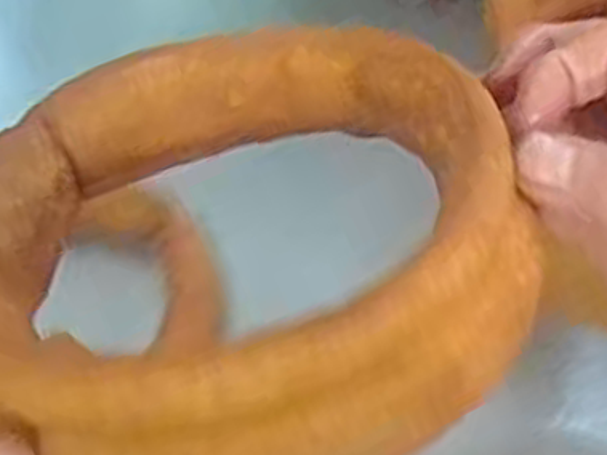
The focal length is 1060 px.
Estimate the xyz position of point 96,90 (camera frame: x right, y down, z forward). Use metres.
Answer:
(-0.061, -0.041, 0.324)

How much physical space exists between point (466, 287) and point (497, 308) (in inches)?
0.47

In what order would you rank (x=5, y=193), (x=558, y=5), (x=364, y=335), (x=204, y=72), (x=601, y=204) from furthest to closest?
(x=558, y=5) → (x=204, y=72) → (x=5, y=193) → (x=601, y=204) → (x=364, y=335)

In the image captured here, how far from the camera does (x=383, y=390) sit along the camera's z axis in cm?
21.8

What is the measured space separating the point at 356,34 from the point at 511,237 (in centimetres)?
10.2

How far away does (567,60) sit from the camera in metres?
0.28

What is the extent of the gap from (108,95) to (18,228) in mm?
56

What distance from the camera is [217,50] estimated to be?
1.067 feet

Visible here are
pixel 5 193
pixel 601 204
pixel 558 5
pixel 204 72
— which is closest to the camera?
pixel 601 204

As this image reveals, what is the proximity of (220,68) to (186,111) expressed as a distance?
0.02 m

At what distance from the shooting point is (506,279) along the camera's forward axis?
233mm

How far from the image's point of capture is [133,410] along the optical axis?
212mm

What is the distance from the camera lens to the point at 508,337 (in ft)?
0.76

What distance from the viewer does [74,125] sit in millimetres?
324

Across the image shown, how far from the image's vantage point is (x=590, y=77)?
0.28 m

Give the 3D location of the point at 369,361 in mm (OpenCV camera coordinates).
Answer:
(13, 27, 213)

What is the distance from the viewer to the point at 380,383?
21.7 cm

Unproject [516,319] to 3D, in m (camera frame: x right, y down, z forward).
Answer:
(0.047, 0.021, 0.234)

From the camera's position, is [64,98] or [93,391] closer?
[93,391]

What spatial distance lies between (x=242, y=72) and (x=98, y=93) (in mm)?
43

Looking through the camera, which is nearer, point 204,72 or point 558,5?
point 204,72

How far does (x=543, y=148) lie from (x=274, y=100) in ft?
0.33
